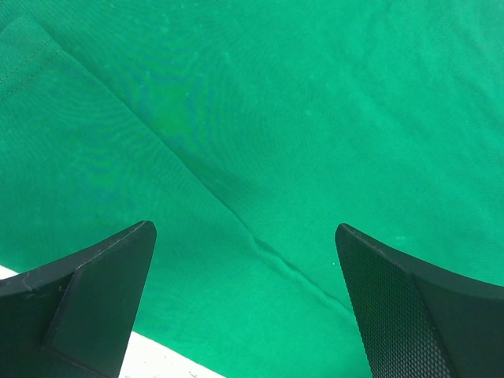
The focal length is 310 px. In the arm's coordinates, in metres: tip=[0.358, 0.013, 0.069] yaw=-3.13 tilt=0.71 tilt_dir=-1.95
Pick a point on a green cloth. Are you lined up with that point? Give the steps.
Green cloth: pixel (247, 125)
Where the gripper would land, going straight down: (219, 202)
Error right in the image ~ 0.019 m
Error up in the image ~ 0.048 m
Image right, in the arm's axes = (cos(yaw), sin(yaw)) = (cos(-3.13), sin(-3.13)) = (-1.000, -0.012)
Image up, in the arm's axes = (-sin(yaw), cos(yaw)) = (0.012, -1.000)
Move = error right * image right + error up * image up = 0.019 * (-1.000, -0.012) + 0.048 * (0.012, -1.000) = (-0.018, -0.048) m
New position = tip + move = (0.358, 0.013) + (-0.018, -0.048) = (0.340, -0.035) m
Distance to move = sqrt((-0.018)**2 + (-0.048)**2) = 0.051 m
Lined up (within 0.02 m)? 0.051 >= 0.02, so no
